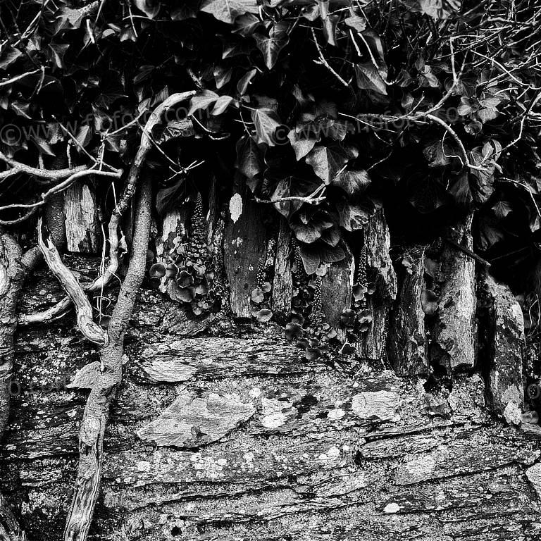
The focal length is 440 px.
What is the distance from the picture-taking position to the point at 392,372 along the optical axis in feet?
8.38

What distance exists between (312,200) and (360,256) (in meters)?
0.52

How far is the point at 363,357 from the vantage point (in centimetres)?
254

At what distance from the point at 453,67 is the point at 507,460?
218 centimetres

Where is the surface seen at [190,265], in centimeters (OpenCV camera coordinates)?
(-43, -3, 239)

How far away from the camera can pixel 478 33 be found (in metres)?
2.36

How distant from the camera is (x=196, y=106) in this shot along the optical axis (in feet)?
6.81

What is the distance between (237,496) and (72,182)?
193cm

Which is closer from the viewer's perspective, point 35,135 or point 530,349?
point 35,135

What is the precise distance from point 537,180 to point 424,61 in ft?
3.33

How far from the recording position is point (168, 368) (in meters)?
2.43

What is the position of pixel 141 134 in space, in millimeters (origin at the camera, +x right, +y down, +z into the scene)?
(-669, -706, 2291)

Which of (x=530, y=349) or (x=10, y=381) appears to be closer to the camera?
(x=10, y=381)

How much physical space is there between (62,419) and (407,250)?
2.18 m

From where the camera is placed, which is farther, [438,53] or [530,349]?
[530,349]

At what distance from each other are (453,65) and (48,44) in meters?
1.93

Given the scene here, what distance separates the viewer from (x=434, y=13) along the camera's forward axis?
1990 mm

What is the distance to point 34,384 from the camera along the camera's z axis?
242cm

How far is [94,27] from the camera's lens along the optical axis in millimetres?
2107

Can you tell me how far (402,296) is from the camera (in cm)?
259

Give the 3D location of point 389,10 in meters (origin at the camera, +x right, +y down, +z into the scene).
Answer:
(0.56, -1.22, 2.07)
